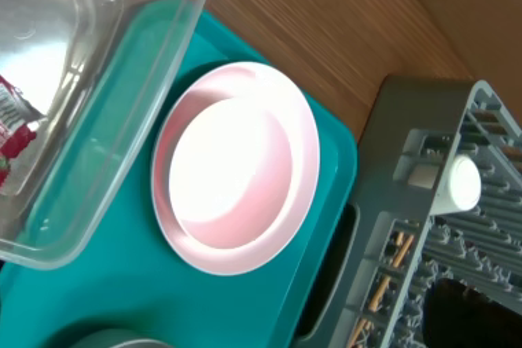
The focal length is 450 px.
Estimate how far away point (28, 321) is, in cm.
31.4
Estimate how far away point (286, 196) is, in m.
0.428
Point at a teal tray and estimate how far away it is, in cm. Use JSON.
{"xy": [225, 317], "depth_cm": 42.2}
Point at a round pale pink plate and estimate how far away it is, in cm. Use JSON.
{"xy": [228, 233], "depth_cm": 40.3}
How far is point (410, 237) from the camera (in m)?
0.435
